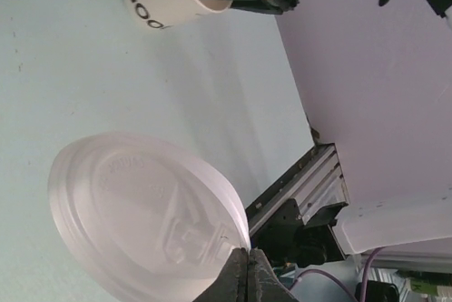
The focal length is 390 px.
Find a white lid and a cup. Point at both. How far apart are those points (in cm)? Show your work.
White lid: at (149, 216), depth ≈ 18.5 cm
Cup: at (162, 6), depth ≈ 44.5 cm
Offset across the image ≈ 24.0 cm
Depth offset = 44.5 − 18.5 = 26.0 cm
Straight-line distance = √(offset across the image² + depth offset²) = √(24.0² + 26.0²) = 35.4 cm
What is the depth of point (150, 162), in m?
0.179
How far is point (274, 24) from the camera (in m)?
0.705
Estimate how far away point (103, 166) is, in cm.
18.0
